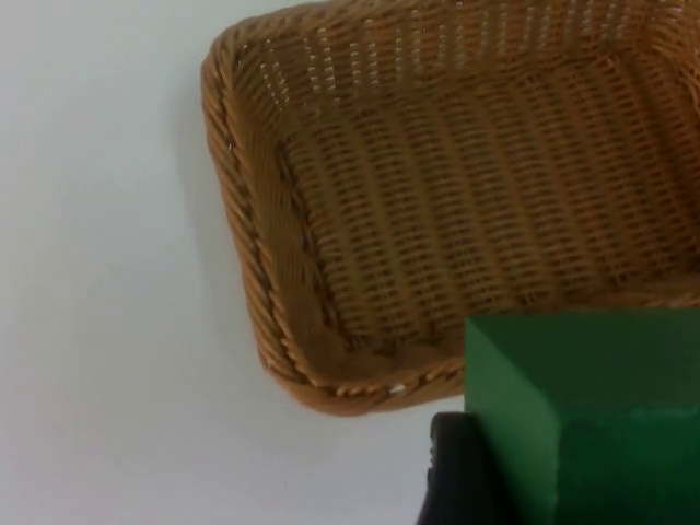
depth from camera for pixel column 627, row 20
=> 37.6 cm
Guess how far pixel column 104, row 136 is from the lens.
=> 37.5 cm
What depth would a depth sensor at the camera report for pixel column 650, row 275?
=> 34.2 cm
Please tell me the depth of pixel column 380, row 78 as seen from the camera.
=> 36.1 cm
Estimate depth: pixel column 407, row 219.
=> 35.0 cm
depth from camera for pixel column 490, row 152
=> 36.5 cm
